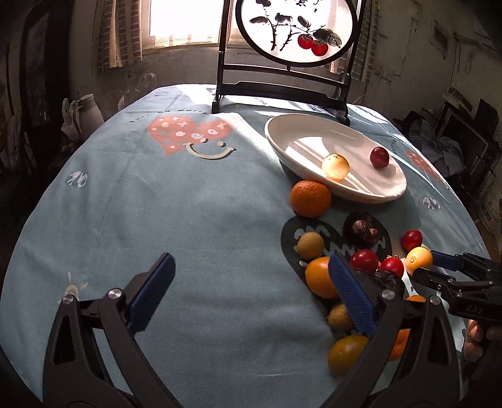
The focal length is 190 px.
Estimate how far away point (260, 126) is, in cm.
35.6
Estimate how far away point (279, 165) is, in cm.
27.4
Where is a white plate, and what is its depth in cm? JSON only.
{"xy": [302, 139], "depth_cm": 33.5}
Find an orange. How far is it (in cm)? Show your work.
Position in the image: (311, 197)
Edge pixels: (306, 217), (314, 181)
Size in the image = sqrt((314 - 306)^2 + (217 - 181)^2) = 37 px
Physical size ≈ 3.8 cm
Depth = focal length * physical size / size in the image = 190 * 3.8 / 37 = 19.5 cm
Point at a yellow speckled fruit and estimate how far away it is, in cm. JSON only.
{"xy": [309, 247], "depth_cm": 16.6}
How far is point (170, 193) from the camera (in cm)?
21.1
